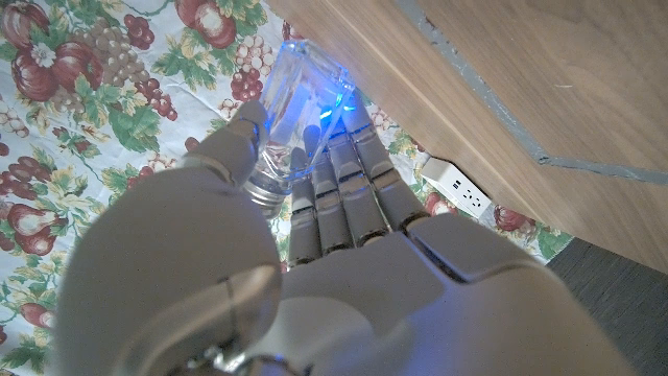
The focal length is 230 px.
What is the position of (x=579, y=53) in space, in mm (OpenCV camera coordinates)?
(144, -74, 134)

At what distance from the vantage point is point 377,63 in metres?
0.312

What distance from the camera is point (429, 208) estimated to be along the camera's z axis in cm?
56.1

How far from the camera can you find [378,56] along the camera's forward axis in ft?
0.968

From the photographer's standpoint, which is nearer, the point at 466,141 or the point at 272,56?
the point at 466,141

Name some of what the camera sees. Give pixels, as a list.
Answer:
- salt shaker [301, 99]

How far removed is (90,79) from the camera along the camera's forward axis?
14.91 inches

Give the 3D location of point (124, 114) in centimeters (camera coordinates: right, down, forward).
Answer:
(-34.6, -12.3, 39.5)

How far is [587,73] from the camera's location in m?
0.141

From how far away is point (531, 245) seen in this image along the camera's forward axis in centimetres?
55.3

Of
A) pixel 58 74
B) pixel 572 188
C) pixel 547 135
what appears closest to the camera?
pixel 547 135

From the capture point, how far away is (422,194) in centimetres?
54.7

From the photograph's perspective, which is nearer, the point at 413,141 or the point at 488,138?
the point at 488,138

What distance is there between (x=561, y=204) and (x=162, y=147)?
61.4 centimetres

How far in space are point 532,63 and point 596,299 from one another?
166.5 centimetres

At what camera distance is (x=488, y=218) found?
1.779ft

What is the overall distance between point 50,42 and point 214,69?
0.237m

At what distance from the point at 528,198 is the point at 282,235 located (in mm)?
430
